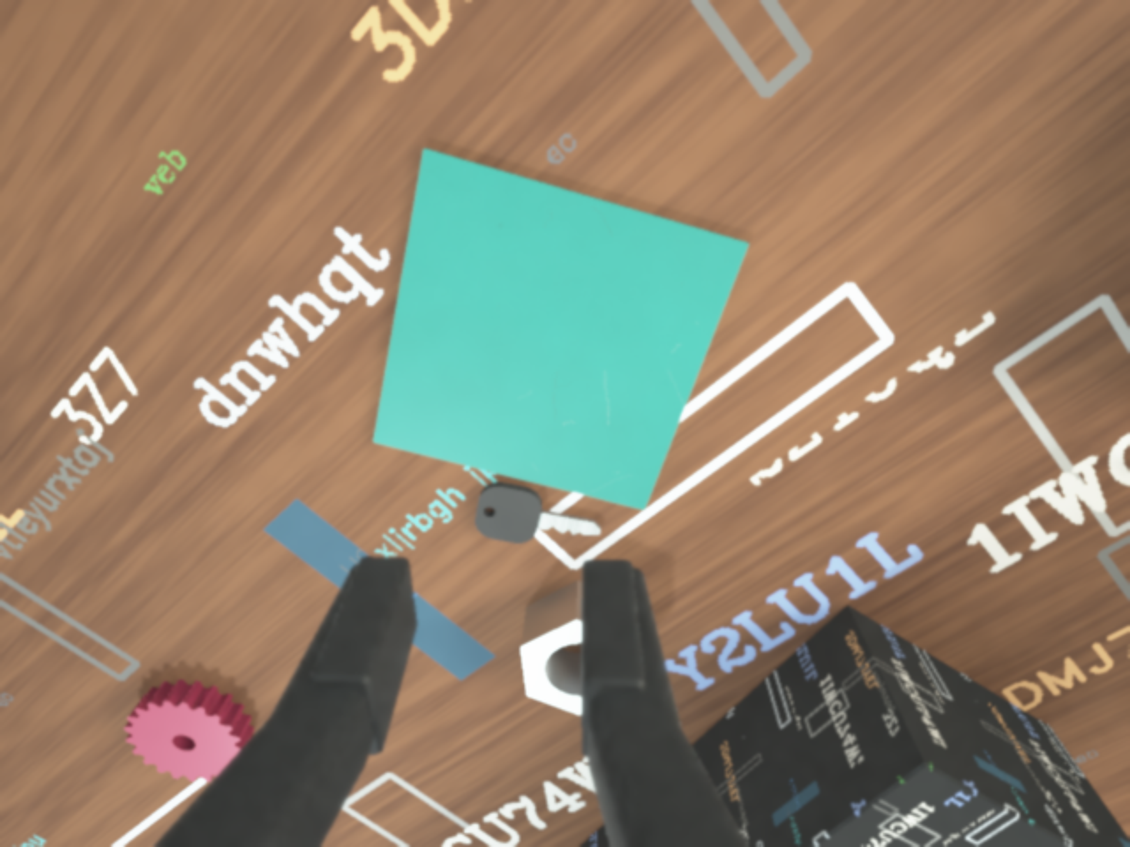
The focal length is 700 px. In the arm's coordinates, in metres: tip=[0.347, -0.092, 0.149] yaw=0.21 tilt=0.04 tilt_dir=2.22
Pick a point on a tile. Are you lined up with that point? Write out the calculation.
Tile: at (548, 330)
Where the gripper would land: (545, 319)
Error right in the picture ≈ 0.000 m
Error up in the picture ≈ -0.003 m
Picture right, in the arm's axes = (cos(yaw), sin(yaw)) = (cos(0.21), sin(0.21)) = (0.978, 0.208)
Picture up, in the arm's axes = (-sin(yaw), cos(yaw)) = (-0.208, 0.978)
Move = error right × picture right + error up × picture up = 0.000 × (0.978, 0.208) + (-0.003) × (-0.208, 0.978) = (0.001, -0.003) m
Target = tip + move = (0.347, -0.092) + (0.001, -0.003) = (0.348, -0.095) m
Length of the move = √(0.001² + (-0.003)²) = 0.003 m
Lined up (within 0.02 m)? 0.003 < 0.02, so yes
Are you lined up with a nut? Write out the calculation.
Nut: at (548, 634)
Where the gripper would land: (545, 319)
Error right in the picture ≈ 0.001 m
Error up in the picture ≈ -0.101 m
Picture right, in the arm's axes = (cos(yaw), sin(yaw)) = (cos(0.21), sin(0.21)) = (0.978, 0.208)
Picture up, in the arm's axes = (-sin(yaw), cos(yaw)) = (-0.208, 0.978)
Move = error right × picture right + error up × picture up = 0.001 × (0.978, 0.208) + (-0.101) × (-0.208, 0.978) = (0.022, -0.099) m
Target = tip + move = (0.347, -0.092) + (0.022, -0.099) = (0.369, -0.191) m
Length of the move = √(0.022² + (-0.099)²) = 0.101 m
Lined up (within 0.02 m)? 0.101 ≥ 0.02, so no
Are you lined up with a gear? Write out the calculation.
Gear: at (188, 729)
Where the gripper would land: (545, 319)
Error right in the picture ≈ -0.139 m
Error up in the picture ≈ -0.165 m
Picture right, in the arm's axes = (cos(yaw), sin(yaw)) = (cos(0.21), sin(0.21)) = (0.978, 0.208)
Picture up, in the arm's axes = (-sin(yaw), cos(yaw)) = (-0.208, 0.978)
Move = error right × picture right + error up × picture up = -0.139 × (0.978, 0.208) + (-0.165) × (-0.208, 0.978) = (-0.102, -0.190) m
Target = tip + move = (0.347, -0.092) + (-0.102, -0.190) = (0.245, -0.282) m
Length of the move = √((-0.102)² + (-0.190)²) = 0.216 m
Lined up (within 0.02 m)? 0.216 ≥ 0.02, so no
